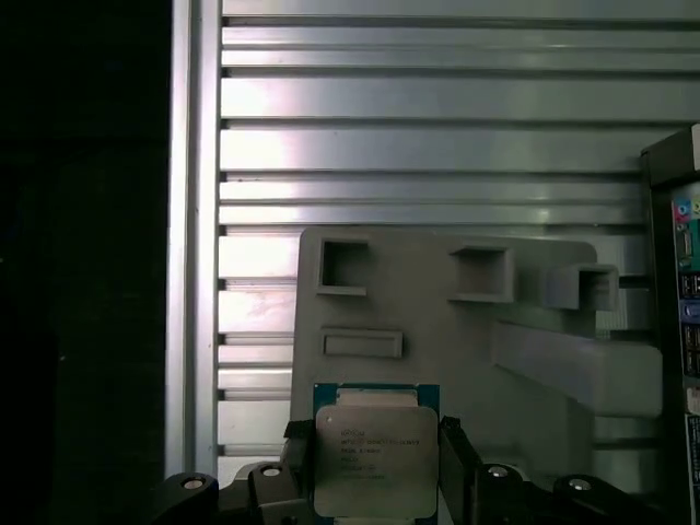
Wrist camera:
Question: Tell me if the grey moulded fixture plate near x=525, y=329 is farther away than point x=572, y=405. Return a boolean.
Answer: False

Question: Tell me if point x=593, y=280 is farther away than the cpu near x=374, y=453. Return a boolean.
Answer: True

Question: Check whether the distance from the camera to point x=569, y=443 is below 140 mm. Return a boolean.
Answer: False

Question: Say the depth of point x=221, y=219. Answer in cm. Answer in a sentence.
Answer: Relative to the camera, point x=221, y=219 sits at a depth of 32.0 cm.

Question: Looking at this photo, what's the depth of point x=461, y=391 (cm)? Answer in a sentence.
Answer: Point x=461, y=391 appears at a camera distance of 31.0 cm.

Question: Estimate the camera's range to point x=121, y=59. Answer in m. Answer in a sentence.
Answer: The distance between the lens and point x=121, y=59 is 1.162 m.

